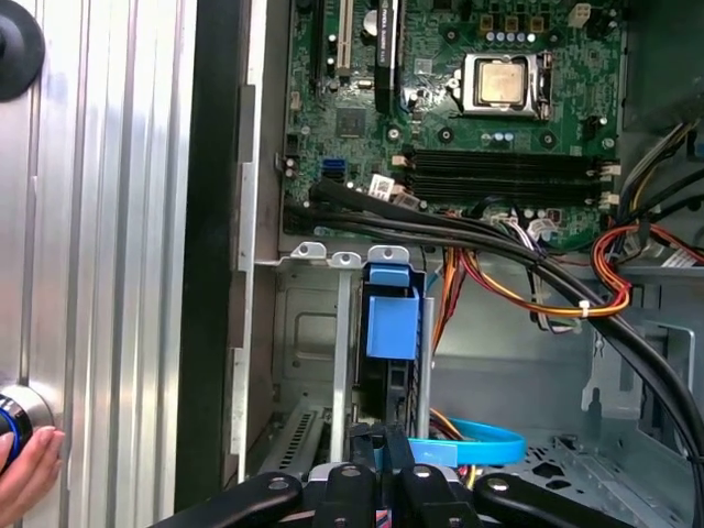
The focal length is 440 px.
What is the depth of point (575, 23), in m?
0.316
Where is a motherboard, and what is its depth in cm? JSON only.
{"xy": [429, 105], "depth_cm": 32.4}
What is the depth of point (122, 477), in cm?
35.7
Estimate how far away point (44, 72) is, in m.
0.353
